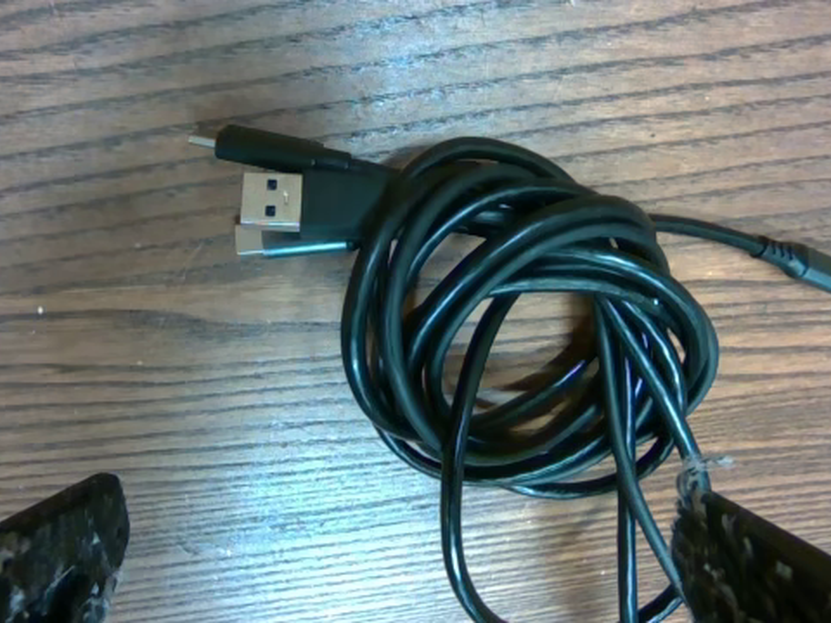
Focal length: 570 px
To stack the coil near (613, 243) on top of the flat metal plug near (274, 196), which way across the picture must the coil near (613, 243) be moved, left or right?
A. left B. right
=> A
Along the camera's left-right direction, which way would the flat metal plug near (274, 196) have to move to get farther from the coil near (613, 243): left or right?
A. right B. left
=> B
